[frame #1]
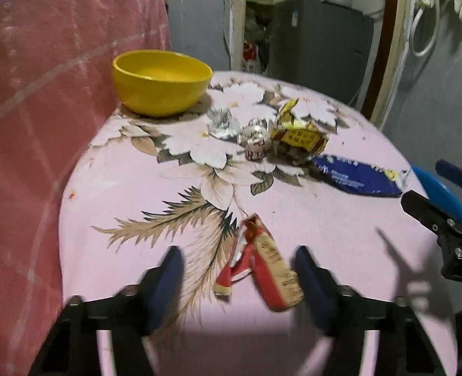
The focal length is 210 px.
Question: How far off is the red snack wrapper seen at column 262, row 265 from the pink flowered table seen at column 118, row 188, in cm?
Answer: 12.6 centimetres

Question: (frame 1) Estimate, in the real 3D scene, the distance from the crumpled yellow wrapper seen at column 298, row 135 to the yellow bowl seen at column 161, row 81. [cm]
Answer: 15.2 centimetres or so.

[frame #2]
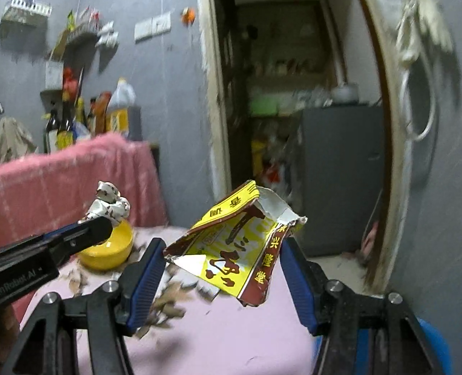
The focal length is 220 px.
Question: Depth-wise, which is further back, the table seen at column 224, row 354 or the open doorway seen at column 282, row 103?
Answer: The open doorway, by depth.

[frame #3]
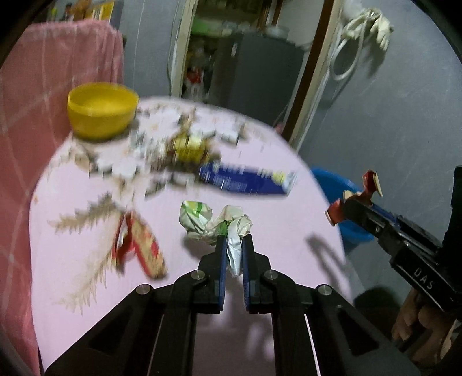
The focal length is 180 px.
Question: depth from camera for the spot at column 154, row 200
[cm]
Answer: It's about 18.0 centimetres away.

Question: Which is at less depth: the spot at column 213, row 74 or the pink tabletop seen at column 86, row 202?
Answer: The pink tabletop seen at column 86, row 202 is closest.

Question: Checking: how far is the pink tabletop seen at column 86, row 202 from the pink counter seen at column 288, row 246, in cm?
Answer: The distance is about 23.3 centimetres.

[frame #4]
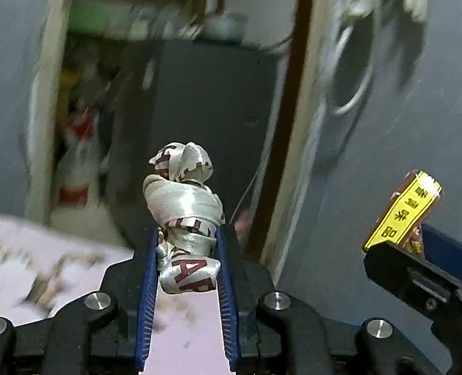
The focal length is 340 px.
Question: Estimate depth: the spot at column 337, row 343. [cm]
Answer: 7.5 centimetres.

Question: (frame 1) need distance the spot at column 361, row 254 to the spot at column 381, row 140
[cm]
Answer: Somewhere around 24.4 centimetres.

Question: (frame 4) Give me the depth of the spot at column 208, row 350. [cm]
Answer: About 32.4 centimetres.

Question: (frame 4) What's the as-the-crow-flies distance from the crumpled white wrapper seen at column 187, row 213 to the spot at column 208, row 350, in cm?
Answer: I get 26.2 centimetres.

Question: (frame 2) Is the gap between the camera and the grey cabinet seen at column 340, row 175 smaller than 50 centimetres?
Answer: No.

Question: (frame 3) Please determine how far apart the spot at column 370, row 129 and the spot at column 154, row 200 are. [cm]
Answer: Straight line: 91.7 centimetres.

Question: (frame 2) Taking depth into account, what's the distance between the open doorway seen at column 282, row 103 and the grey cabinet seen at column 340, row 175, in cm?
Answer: It comes to 110.4 centimetres.

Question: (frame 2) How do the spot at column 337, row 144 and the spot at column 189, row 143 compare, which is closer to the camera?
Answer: The spot at column 189, row 143 is the nearer one.

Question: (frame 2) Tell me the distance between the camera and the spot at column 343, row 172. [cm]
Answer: It's about 104.1 centimetres away.

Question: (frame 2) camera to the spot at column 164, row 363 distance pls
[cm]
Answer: Around 19.7 centimetres.

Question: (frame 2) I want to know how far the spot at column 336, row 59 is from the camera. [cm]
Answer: The depth is 153.9 centimetres.

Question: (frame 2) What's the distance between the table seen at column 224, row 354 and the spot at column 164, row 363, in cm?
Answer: Around 7.7 centimetres, point to point.

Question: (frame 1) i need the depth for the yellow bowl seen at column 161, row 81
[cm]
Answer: The yellow bowl seen at column 161, row 81 sits about 19.0 centimetres away.

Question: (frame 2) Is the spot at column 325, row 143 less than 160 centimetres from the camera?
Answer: Yes.

